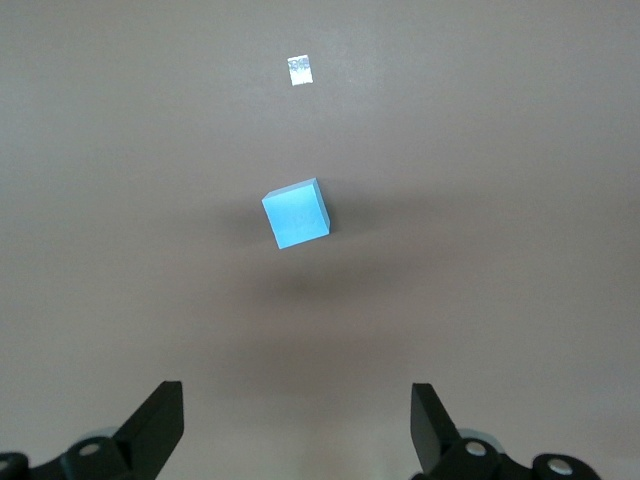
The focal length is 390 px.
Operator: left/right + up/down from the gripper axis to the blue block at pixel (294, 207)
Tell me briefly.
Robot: Move the gripper 22 mm left and 79 mm up.
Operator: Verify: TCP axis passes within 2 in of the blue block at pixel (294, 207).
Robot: no
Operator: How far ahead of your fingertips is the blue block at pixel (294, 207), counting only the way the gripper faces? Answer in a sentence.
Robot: The fingertips would come level with the blue block at pixel (294, 207) after a forward move of 278 mm.
